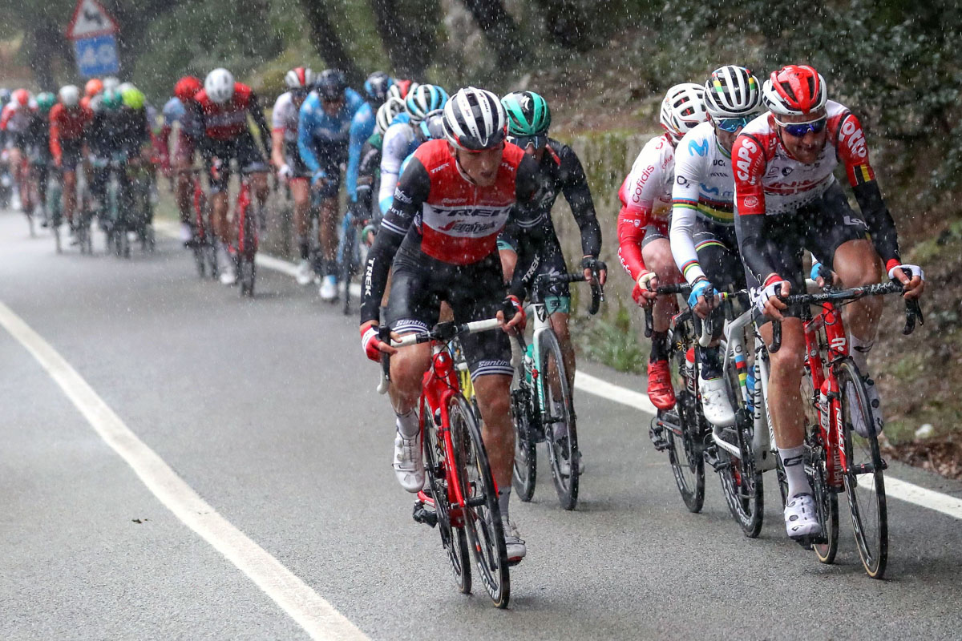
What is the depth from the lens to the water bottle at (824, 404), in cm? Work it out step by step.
Opposite edges: (824, 380), (824, 434)
Actual size parallel to the image plane ~ 21.5 cm
Apparent size = 434 - 380 = 54 px
Focal length ~ 2700 px
Depth = focal length * actual size / apparent size = 2700 * 21.5 / 54 = 1075.0 cm
